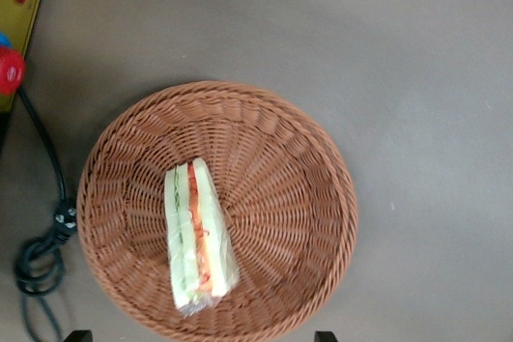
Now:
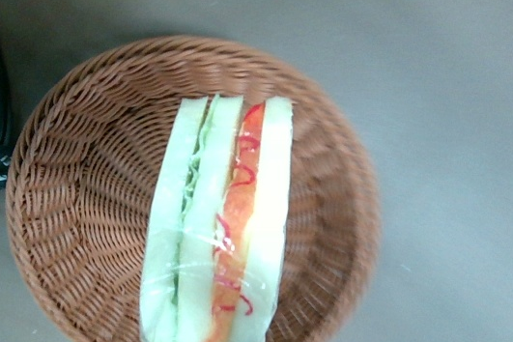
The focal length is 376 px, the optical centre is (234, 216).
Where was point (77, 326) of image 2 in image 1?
[153, 318]
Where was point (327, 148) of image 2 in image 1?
[293, 132]
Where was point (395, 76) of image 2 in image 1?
[332, 63]
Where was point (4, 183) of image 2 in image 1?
[75, 227]
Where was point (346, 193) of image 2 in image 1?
[319, 161]
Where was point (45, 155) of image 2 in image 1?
[98, 198]
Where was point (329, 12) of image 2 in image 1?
[268, 34]
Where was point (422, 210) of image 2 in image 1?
[389, 156]
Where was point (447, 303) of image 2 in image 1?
[438, 225]
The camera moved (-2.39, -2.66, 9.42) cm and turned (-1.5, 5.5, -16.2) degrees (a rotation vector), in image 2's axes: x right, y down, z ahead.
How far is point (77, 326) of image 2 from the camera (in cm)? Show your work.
Match in image 1: (153, 318)
Lens distortion: small
Without the rotation = (153, 318) rotated by (1.5, -5.5, 16.2) degrees = (91, 278)
Disparity in y = 278 - 326 = -48 px
Pixels from centre = 278 - 216 = 62 px
Depth = (focal length × move down - pixels from centre × move ahead) / disparity = (376 × (-2.66) - 62 × 9.42) / (-48) = (-1000.16 - 584.04) / (-48) = -1584.2 / (-48) = 33.0 cm
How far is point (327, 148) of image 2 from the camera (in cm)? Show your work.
Match in image 1: (293, 132)
Lens distortion: small
Without the rotation = (293, 132) rotated by (1.5, -5.5, 16.2) degrees = (279, 138)
Disparity in x = 279 - 327 = -48 px
Pixels from centre = 279 - 234 = 45 px
Depth = (focal length × move right - pixels from centre × move ahead) / disparity = (376 × (-2.39) - 45 × 9.42) / (-48) = (-898.64 - 423.9) / (-48) = -1322.54 / (-48) = 27.6 cm
